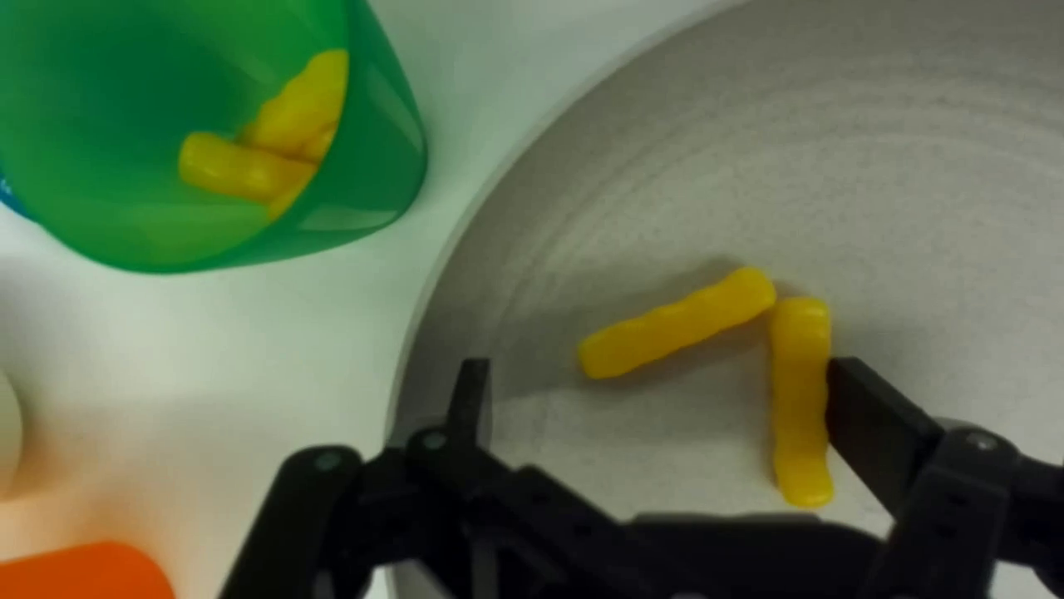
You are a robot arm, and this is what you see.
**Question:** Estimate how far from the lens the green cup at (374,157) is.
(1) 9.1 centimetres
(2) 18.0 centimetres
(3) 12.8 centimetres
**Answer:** 3

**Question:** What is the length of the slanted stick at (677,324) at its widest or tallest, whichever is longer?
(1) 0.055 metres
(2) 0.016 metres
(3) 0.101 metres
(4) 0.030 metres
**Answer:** 1

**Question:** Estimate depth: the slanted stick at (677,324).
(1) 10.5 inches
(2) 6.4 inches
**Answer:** 2

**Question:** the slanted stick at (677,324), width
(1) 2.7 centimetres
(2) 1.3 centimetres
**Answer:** 2

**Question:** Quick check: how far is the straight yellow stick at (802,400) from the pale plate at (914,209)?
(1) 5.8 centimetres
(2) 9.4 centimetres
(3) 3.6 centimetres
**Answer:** 1

